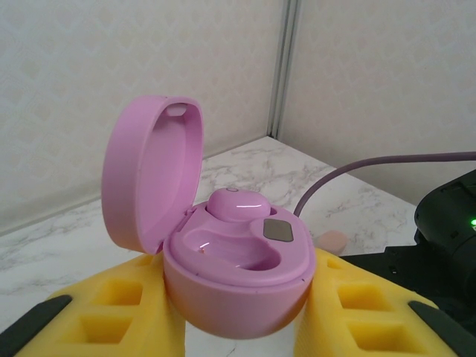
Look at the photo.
- camera-to-empty well distance (cm): 7.8
- true length of the seated earbud (cm): 2.1
- line length the lid seen at (149,175) to the pink charging case seen at (236,275) (cm): 4.0
- front-most of the pink charging case, the seated earbud: pink charging case
- estimated 3D distance, the seated earbud seen at (236,204) to the empty well seen at (226,249) (cm): 1.7
